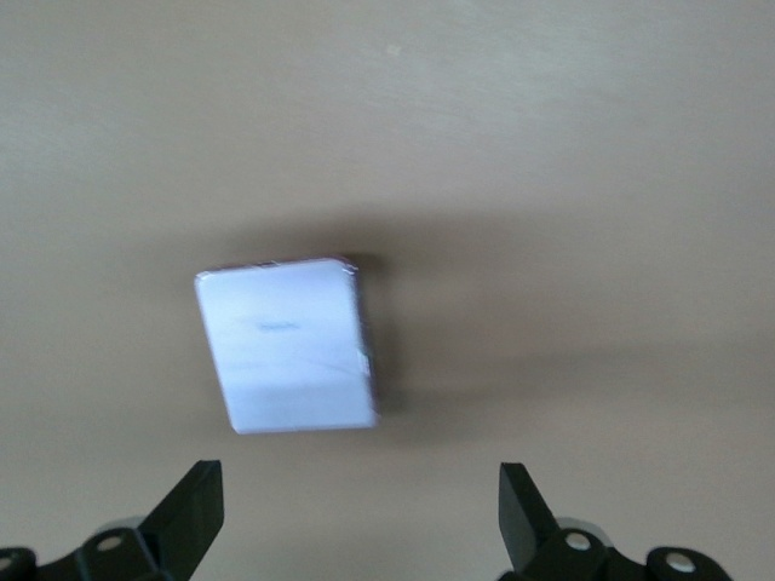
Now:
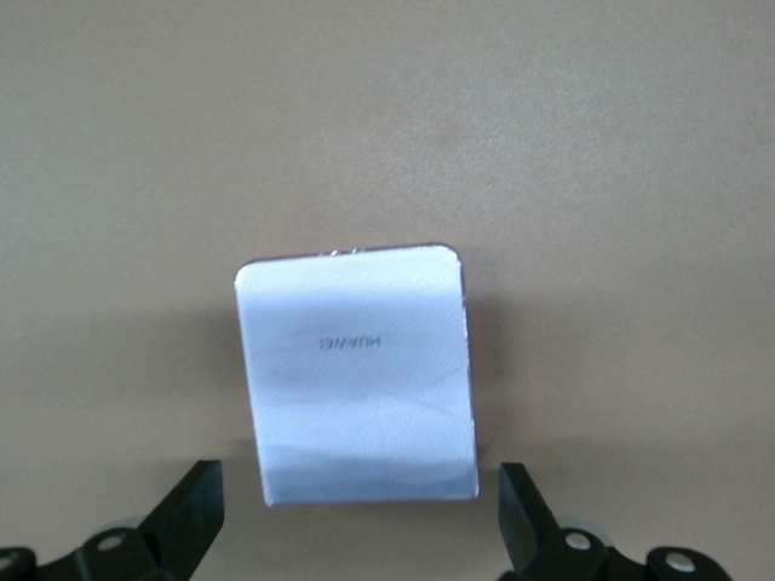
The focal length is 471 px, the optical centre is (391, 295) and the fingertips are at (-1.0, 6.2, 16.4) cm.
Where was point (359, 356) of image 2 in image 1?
[285, 336]
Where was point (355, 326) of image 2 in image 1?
[280, 316]
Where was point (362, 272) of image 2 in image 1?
[281, 280]
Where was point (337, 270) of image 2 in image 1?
[264, 279]
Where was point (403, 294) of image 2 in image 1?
[311, 295]
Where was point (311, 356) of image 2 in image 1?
[253, 336]
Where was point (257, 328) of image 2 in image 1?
[215, 317]
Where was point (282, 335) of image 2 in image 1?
[232, 322]
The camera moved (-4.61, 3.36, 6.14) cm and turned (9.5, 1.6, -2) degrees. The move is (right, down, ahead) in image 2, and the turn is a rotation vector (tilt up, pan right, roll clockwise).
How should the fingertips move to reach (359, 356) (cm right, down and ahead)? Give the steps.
Match in image 1: (285, 336)
Lens distortion: small
Corrected for the turn = (285, 336) rotated by (-9.5, -1.6, 2) degrees = (265, 413)
Shift in x = 265 - 359 = -94 px
Pixels from centre = 265 - 391 = -126 px
Depth = (focal length * move right - pixels from centre * move ahead) / shift = (471 * (-4.61) - (-126) * 6.14) / (-94) = (-2171.31 - (-773.64)) / (-94) = -1397.67 / (-94) = 14.9 cm
Right of the camera = (x - centre x) * depth / focal length = (359 - 391) * 14.9 / 471 = -1.0 cm
Down from the camera = (y - centre y) * depth / focal length = (356 - 295) * 14.9 / 471 = 1.9 cm
From the fingertips = (right, down, depth) - fingertips = (-1.0, 1.9, 14.9) - (-1.0, 6.2, 16.4) = (0.0, -4.3, -1.5) cm
Between the fingers? no
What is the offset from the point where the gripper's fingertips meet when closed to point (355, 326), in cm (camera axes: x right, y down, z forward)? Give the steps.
Match in image 1: (280, 316)
Lens distortion: small
Corrected for the turn = (280, 316) rotated by (-9.5, -1.6, 2) degrees = (261, 392)
Shift in x = 261 - 355 = -94 px
Pixels from centre = 261 - 391 = -130 px
Depth = (focal length * move right - pixels from centre * move ahead) / shift = (471 * (-4.61) - (-130) * 6.14) / (-94) = (-2171.31 - (-798.2)) / (-94) = -1373.11 / (-94) = 14.6 cm
Right of the camera = (x - centre x) * depth / focal length = (355 - 391) * 14.6 / 471 = -1.1 cm
Down from the camera = (y - centre y) * depth / focal length = (326 - 295) * 14.6 / 471 = 1.0 cm
From the fingertips = (right, down, depth) - fingertips = (-1.1, 1.0, 14.6) - (-1.0, 6.2, 16.4) = (-0.1, -5.2, -1.8) cm
Between the fingers? no
